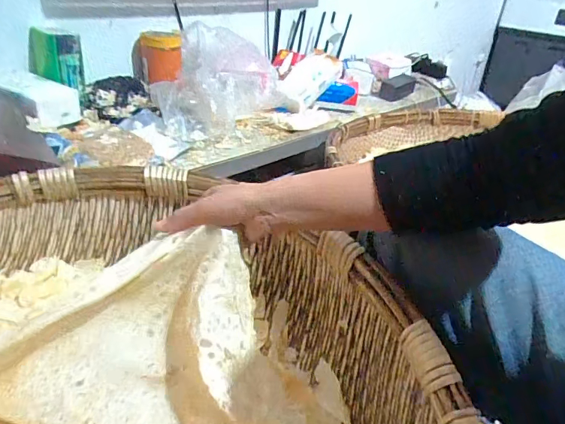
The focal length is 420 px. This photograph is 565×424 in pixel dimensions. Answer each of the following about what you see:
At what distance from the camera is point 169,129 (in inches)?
30.86

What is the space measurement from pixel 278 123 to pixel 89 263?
51.2cm

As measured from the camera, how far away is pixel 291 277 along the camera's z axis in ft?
1.892

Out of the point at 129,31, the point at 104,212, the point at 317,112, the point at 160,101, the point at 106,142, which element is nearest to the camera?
the point at 104,212

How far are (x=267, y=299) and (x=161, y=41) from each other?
2.048ft

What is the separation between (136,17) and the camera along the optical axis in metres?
0.898

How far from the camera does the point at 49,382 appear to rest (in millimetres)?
431

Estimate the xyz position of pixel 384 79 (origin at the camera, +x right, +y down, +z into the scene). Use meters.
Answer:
(0.308, -0.402, 1.277)

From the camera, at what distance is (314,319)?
0.549 metres

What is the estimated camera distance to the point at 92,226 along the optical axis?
61.2cm

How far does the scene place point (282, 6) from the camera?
1125mm

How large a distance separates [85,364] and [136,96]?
23.86 inches

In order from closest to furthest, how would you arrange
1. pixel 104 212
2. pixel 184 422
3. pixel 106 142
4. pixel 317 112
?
pixel 184 422
pixel 104 212
pixel 106 142
pixel 317 112

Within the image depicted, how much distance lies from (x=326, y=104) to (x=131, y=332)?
2.548 ft

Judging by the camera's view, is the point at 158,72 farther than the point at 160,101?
Yes

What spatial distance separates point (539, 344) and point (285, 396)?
267 millimetres

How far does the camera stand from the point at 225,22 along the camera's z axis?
3.545ft

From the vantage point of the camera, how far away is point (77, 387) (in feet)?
1.409

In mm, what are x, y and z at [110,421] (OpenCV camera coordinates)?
(-172, 209, 421)

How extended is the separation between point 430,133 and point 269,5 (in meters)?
0.560

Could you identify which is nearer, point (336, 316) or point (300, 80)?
point (336, 316)

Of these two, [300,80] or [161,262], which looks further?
[300,80]

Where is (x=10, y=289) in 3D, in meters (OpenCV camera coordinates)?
(-0.358, 0.101, 0.555)
